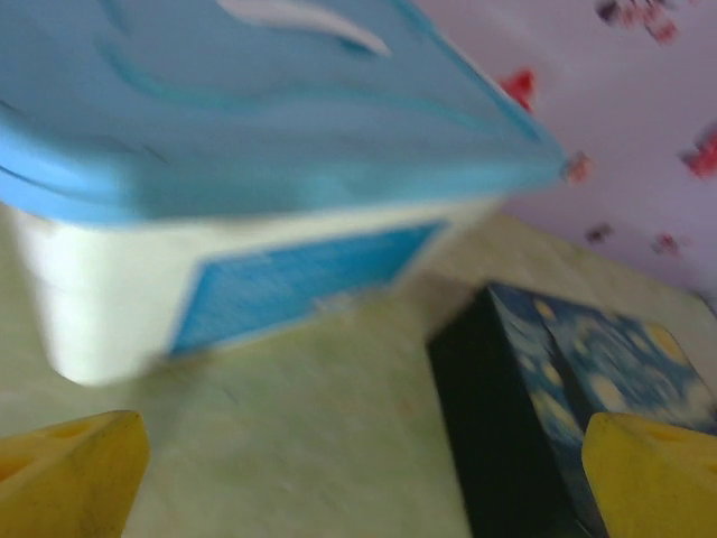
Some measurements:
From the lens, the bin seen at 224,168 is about 5.3 in away.
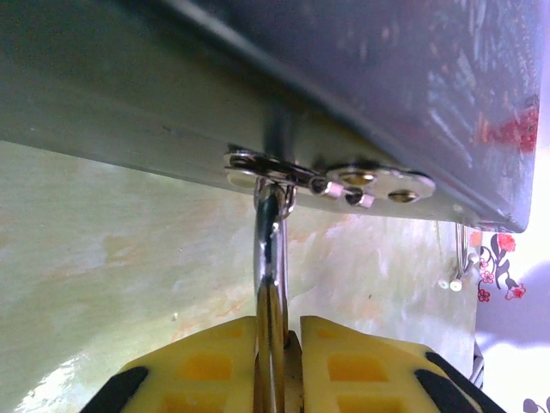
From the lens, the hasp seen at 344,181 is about 2.5 in away.
